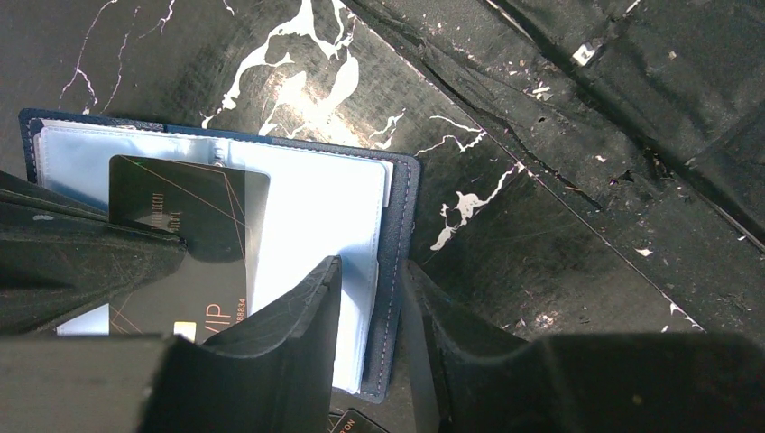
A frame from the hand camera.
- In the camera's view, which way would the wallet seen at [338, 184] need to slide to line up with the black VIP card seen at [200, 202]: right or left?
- Left.
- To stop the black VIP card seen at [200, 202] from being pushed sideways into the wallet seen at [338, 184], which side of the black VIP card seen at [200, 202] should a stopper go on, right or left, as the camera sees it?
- Right.
